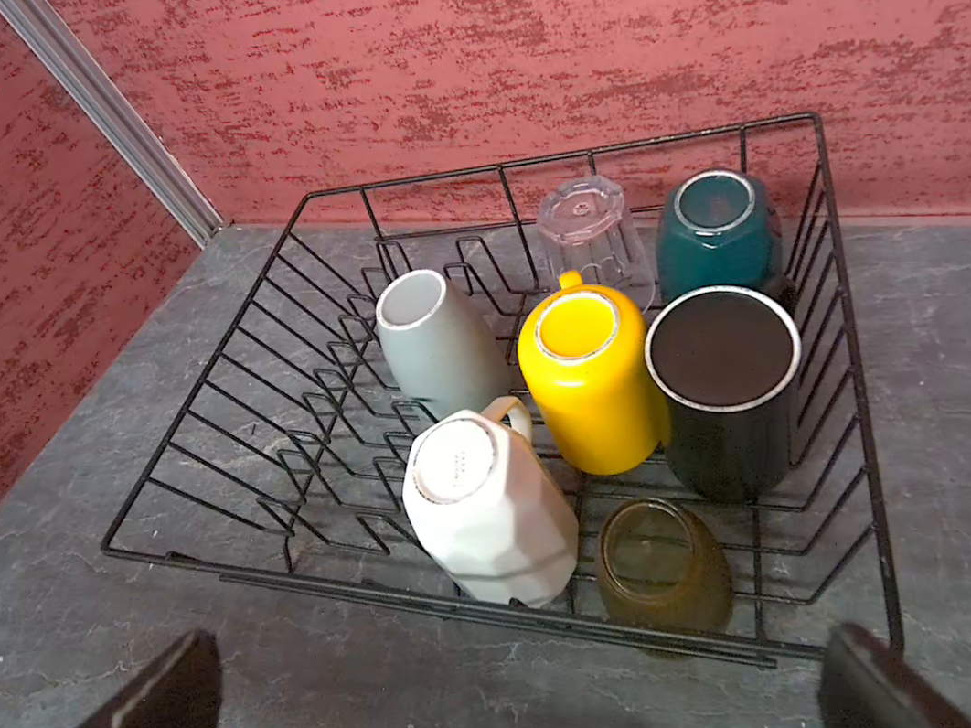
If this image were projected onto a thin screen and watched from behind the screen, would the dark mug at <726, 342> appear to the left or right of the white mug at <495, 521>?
Left.
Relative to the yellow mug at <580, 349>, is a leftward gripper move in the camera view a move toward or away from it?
Away from.
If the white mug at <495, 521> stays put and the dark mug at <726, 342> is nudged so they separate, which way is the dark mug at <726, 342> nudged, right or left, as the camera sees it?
Right.
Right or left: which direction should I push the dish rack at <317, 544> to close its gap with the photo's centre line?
Right.
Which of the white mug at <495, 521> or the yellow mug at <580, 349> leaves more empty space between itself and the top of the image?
The white mug.
